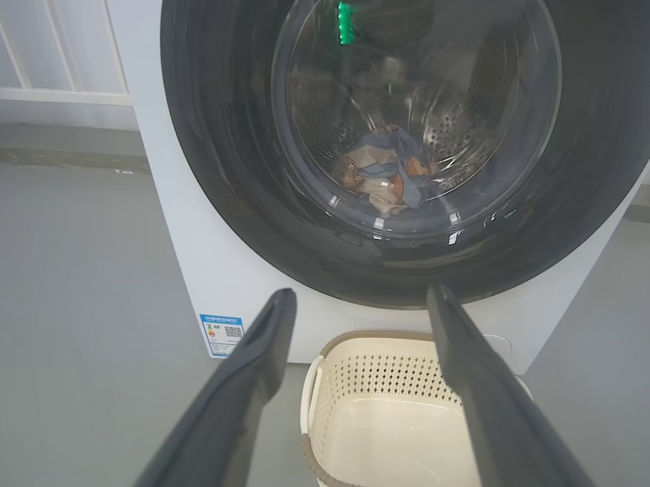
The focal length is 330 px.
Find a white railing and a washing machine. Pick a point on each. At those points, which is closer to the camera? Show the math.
White railing: pixel (24, 93), depth ≈ 96.2 cm
Washing machine: pixel (400, 143), depth ≈ 43.3 cm
Comparison: 43.3 < 96.2
Closer to the camera: washing machine
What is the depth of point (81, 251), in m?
0.73
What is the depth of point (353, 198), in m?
0.44
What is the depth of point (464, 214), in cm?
40.4
